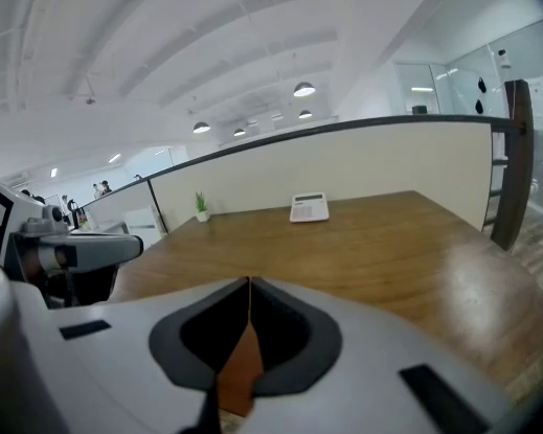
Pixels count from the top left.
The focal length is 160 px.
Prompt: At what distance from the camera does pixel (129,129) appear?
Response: 2.99 metres

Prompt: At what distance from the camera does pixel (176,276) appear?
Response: 0.34 metres

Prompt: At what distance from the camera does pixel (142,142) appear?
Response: 3.39 metres

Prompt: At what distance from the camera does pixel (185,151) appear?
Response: 4.95 metres

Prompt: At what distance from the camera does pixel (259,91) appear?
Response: 3.89 metres

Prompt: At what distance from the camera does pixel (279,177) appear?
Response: 0.60 metres

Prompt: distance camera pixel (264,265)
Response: 0.34 metres

